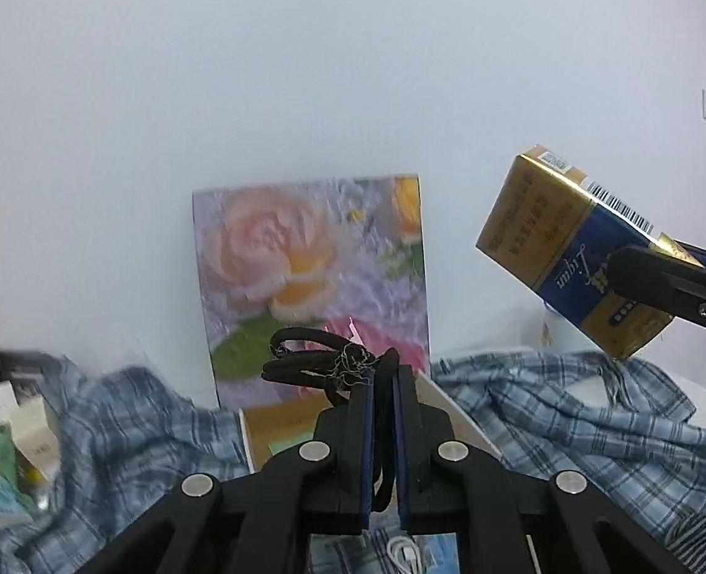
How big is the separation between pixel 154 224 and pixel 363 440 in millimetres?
479

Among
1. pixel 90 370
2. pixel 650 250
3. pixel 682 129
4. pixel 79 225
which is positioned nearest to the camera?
pixel 650 250

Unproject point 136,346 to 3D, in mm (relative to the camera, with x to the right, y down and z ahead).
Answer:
(-327, 90, 503)

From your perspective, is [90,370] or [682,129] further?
[682,129]

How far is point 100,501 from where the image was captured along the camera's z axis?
0.284 metres

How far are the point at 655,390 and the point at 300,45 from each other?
703 mm

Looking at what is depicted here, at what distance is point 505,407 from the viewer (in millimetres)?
440

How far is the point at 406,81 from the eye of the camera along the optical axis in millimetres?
476

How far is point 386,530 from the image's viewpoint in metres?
0.310

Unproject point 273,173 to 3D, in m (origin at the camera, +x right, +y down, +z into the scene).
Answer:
(-0.106, -0.148, 0.479)

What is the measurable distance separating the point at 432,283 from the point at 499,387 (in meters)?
0.194

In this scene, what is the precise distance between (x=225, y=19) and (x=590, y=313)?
0.525m

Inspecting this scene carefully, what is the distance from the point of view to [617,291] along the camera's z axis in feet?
0.360

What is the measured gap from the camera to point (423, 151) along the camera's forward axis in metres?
0.515

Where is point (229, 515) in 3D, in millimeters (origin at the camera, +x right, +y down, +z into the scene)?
(-26, 47, 66)

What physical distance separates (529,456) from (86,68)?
0.764 metres

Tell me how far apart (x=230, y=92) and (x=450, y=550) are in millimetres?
554

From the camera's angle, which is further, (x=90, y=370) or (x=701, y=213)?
(x=701, y=213)

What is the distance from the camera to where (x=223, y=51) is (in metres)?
0.412

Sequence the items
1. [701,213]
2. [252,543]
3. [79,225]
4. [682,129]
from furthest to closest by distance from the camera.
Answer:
[701,213] > [682,129] > [79,225] > [252,543]

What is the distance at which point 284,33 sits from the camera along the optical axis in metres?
0.421

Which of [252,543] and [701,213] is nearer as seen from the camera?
[252,543]

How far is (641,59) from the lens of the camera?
1.781 ft
